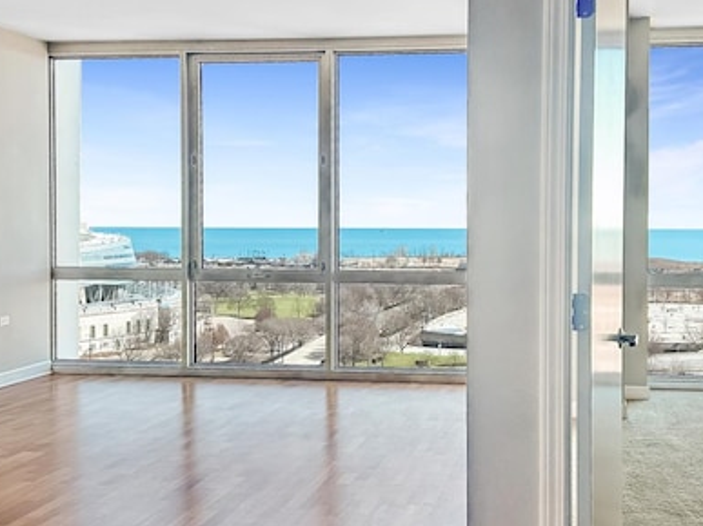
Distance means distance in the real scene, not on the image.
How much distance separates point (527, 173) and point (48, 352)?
7659 millimetres

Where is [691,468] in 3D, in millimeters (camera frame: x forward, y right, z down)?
(5873, 1702, 1033)

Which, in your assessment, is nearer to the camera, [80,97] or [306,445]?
[306,445]

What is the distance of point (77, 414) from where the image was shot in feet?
24.6

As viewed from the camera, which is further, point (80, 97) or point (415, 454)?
point (80, 97)

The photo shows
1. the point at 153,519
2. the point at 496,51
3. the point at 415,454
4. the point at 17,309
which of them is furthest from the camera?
the point at 17,309

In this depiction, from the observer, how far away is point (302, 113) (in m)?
9.51

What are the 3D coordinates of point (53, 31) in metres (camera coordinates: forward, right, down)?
(9.10, -2.29, -1.78)

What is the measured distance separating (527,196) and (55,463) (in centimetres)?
394

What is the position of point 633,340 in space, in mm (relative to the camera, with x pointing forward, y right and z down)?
(3222, 772, 212)

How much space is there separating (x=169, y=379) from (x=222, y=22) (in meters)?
2.78

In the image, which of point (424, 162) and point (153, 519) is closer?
point (153, 519)

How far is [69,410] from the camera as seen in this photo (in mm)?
7650

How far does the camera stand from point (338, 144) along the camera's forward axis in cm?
948

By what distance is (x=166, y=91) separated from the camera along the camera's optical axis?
9699 millimetres

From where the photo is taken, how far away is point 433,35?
9.22 metres

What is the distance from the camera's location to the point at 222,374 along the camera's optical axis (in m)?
9.44

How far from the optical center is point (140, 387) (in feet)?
28.8

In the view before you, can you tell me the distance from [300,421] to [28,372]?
3027mm

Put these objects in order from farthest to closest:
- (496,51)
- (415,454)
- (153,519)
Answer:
(415,454) > (153,519) > (496,51)

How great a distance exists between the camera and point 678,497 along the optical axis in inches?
206

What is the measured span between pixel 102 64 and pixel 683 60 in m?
4.81

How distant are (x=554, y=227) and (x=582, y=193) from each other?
0.13 metres
